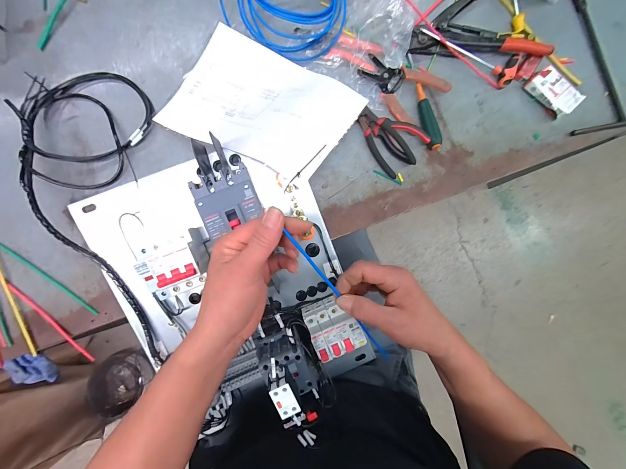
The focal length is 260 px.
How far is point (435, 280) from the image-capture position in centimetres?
105.2

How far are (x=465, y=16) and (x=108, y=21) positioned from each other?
66.1 cm

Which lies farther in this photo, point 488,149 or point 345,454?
point 488,149

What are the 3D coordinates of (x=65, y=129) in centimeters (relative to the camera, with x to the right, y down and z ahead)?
(-41.4, -17.6, 44.1)

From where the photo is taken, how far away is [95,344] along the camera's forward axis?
938 mm

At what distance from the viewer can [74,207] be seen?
369 millimetres

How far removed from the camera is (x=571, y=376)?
1.07 meters

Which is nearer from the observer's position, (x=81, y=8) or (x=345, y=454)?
(x=345, y=454)

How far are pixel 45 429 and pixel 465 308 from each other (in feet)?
4.68

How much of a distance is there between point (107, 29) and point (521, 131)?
2.491 ft

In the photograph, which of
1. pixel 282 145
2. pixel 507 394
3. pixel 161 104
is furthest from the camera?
pixel 161 104

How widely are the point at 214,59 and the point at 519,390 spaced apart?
1.52m

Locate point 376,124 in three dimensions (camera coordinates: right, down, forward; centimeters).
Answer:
(10.5, -18.4, 44.1)

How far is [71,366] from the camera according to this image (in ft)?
2.82

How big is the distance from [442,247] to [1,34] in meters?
1.28

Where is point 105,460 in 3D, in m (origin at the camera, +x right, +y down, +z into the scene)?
(-0.194, 0.212, 0.246)

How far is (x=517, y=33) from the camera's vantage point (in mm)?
481

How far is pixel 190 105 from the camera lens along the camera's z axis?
0.44m

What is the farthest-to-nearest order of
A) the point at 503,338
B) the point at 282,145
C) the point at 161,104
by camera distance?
the point at 503,338 > the point at 161,104 > the point at 282,145

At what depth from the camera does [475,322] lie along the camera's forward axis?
105.2 centimetres

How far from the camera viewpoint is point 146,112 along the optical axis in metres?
0.44

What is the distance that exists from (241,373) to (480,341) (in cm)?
104.2

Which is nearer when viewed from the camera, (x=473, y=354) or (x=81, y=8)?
(x=473, y=354)
